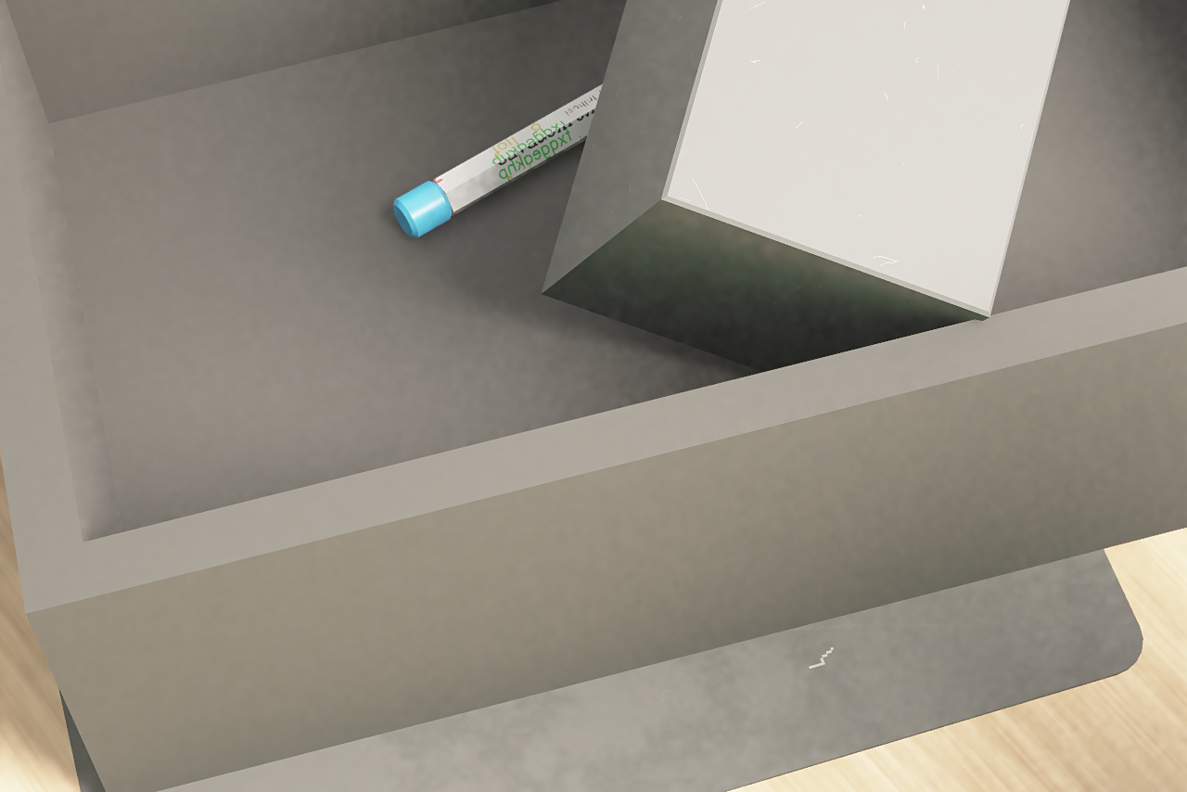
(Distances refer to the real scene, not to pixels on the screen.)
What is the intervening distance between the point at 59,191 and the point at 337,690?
168mm

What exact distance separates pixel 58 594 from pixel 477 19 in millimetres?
228

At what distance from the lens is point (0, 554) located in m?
0.669

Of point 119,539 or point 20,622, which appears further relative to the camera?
point 20,622

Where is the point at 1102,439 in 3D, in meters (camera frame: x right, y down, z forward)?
(0.102, 0.009, 0.611)

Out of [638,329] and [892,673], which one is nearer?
[892,673]

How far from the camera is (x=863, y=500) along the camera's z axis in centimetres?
60.7

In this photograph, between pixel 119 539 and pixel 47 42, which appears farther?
pixel 47 42

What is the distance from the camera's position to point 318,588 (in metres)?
0.585

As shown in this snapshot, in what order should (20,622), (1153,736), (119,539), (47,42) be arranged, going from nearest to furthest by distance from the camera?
(119,539), (1153,736), (20,622), (47,42)

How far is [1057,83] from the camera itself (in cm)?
71.7

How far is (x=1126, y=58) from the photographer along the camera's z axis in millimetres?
720

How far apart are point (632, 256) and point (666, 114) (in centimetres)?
3.3

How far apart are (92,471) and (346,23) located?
0.509 ft

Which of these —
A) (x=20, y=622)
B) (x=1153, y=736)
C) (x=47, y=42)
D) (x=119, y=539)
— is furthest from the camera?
(x=47, y=42)

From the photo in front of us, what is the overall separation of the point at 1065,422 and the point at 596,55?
0.603 ft

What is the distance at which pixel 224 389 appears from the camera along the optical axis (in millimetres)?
686

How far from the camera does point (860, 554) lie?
0.623 m

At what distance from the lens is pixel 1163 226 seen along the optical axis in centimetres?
69.0

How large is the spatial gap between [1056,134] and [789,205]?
150mm

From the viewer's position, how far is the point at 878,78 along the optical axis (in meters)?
0.587

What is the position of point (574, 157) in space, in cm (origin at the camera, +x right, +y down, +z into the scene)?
(-0.4, -5.6, 71.7)

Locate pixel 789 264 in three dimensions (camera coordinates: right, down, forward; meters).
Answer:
(0.038, -0.025, 0.589)
